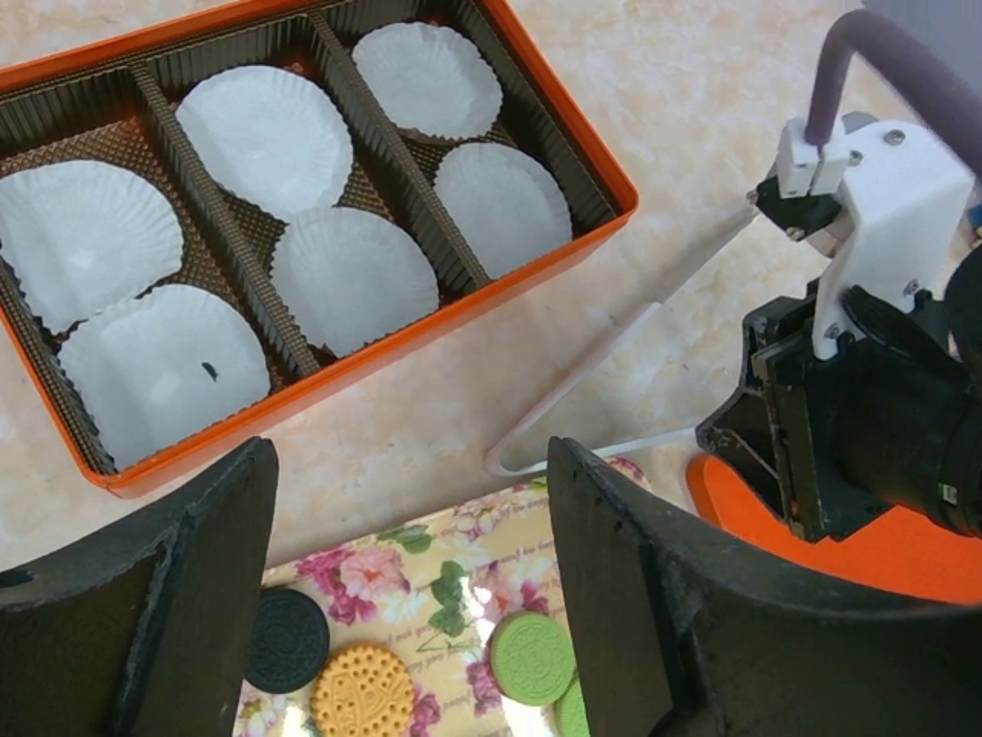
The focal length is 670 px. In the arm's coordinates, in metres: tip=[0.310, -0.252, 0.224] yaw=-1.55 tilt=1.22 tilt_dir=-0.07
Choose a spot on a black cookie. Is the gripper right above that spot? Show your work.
Black cookie: at (292, 637)
Where the gripper would land: (310, 537)
Error right in the image ≈ -0.007 m
Error up in the image ≈ -0.048 m
Image right, in the arm's axes = (cos(yaw), sin(yaw)) = (cos(-1.55), sin(-1.55)) = (0.021, -1.000)
Image up, in the arm's axes = (-sin(yaw), cos(yaw)) = (1.000, 0.021)
Move = error right × image right + error up × image up = -0.007 × (0.021, -1.000) + (-0.048) × (1.000, 0.021) = (-0.048, 0.006) m
Goal = tip + move = (0.310, -0.252) + (-0.048, 0.006) = (0.262, -0.246) m
Length of the move = √((-0.048)² + 0.006²) = 0.048 m
Lined up (within 0.02 m)? 0.048 ≥ 0.02, so no
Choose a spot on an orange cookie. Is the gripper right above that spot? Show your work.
Orange cookie: at (359, 705)
Where the gripper would land: (310, 537)
Error right in the image ≈ 0.026 m
Error up in the image ≈ -0.078 m
Image right, in the arm's axes = (cos(yaw), sin(yaw)) = (cos(-1.55), sin(-1.55)) = (0.021, -1.000)
Image up, in the arm's axes = (-sin(yaw), cos(yaw)) = (1.000, 0.021)
Move = error right × image right + error up × image up = 0.026 × (0.021, -1.000) + (-0.078) × (1.000, 0.021) = (-0.077, -0.028) m
Goal = tip + move = (0.310, -0.252) + (-0.077, -0.028) = (0.233, -0.280) m
Length of the move = √((-0.077)² + (-0.028)²) = 0.082 m
Lined up (within 0.02 m)? 0.082 ≥ 0.02, so no
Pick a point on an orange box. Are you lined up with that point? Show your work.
Orange box: at (80, 103)
Where the gripper would land: (310, 537)
Error right in the image ≈ -0.137 m
Error up in the image ≈ 0.214 m
Image right, in the arm's axes = (cos(yaw), sin(yaw)) = (cos(-1.55), sin(-1.55)) = (0.021, -1.000)
Image up, in the arm's axes = (-sin(yaw), cos(yaw)) = (1.000, 0.021)
Move = error right × image right + error up × image up = -0.137 × (0.021, -1.000) + 0.214 × (1.000, 0.021) = (0.211, 0.141) m
Goal = tip + move = (0.310, -0.252) + (0.211, 0.141) = (0.521, -0.111) m
Length of the move = √(0.211² + 0.141²) = 0.254 m
Lined up (within 0.02 m)? 0.254 ≥ 0.02, so no
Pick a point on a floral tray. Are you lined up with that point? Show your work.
Floral tray: at (415, 587)
Where the gripper would land: (310, 537)
Error right in the image ≈ 0.055 m
Error up in the image ≈ -0.024 m
Image right, in the arm's axes = (cos(yaw), sin(yaw)) = (cos(-1.55), sin(-1.55)) = (0.021, -1.000)
Image up, in the arm's axes = (-sin(yaw), cos(yaw)) = (1.000, 0.021)
Move = error right × image right + error up × image up = 0.055 × (0.021, -1.000) + (-0.024) × (1.000, 0.021) = (-0.023, -0.056) m
Goal = tip + move = (0.310, -0.252) + (-0.023, -0.056) = (0.287, -0.308) m
Length of the move = √((-0.023)² + (-0.056)²) = 0.061 m
Lined up (within 0.02 m)? 0.061 ≥ 0.02, so no
